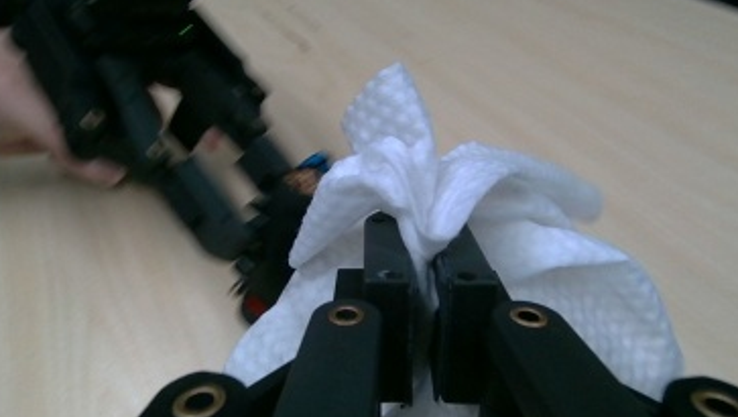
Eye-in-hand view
How far is the white wet wipe at (466, 196) from me, looking through this camera in inches? Answer in JSON.
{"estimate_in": 3.6}
Who's closer to the camera, the surface at (696, 163) or the surface at (503, 29)? Answer in JSON.
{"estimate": "surface at (696, 163)"}
Depth-wise, the surface at (643, 116) or the surface at (39, 47): which comes first? Answer in JSON.
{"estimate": "surface at (39, 47)"}
I need to know: is the surface at (673, 180) over 4 in from the camera? Answer in JSON.
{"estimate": true}
How far is the surface at (39, 47) from the surface at (673, 180) in inches? Answer in JSON.
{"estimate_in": 12.0}
Along the viewing direction, how far away is the surface at (655, 110) in inches? Answer in JSON.
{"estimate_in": 11.4}
